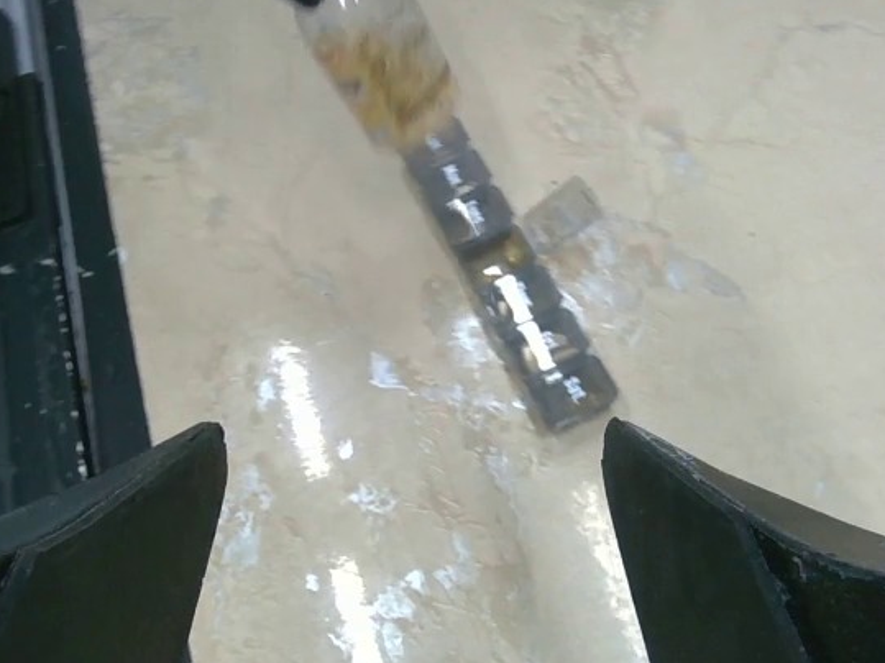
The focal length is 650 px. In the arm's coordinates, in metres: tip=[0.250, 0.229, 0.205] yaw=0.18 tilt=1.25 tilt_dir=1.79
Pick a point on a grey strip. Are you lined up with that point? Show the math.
Grey strip: pixel (513, 291)
Spot straight below the gripper: (468, 527)
Error right in the picture ≈ 0.029 m
Error up in the picture ≈ 0.120 m
Picture right, in the arm's axes = (cos(yaw), sin(yaw)) = (cos(0.18), sin(0.18)) = (0.984, 0.179)
Picture up, in the arm's axes = (-sin(yaw), cos(yaw)) = (-0.179, 0.984)
Move = error right × picture right + error up × picture up = 0.029 × (0.984, 0.179) + 0.120 × (-0.179, 0.984) = (0.007, 0.123) m
New position = tip + move = (0.250, 0.229) + (0.007, 0.123) = (0.257, 0.352) m
Distance to move = √(0.007² + 0.123²) = 0.123 m
Lined up (within 0.02 m)? 0.123 ≥ 0.02, so no
